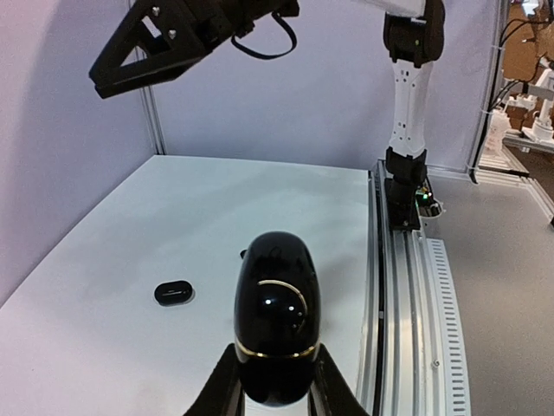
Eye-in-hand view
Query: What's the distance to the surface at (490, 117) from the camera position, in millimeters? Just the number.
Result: 635
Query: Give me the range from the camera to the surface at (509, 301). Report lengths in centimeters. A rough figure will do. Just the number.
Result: 40
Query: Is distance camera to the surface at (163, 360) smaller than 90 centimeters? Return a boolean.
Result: true
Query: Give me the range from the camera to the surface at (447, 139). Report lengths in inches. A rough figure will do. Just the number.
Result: 29
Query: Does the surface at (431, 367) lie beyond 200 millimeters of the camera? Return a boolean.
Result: true
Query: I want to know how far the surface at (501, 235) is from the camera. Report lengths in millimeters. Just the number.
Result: 540
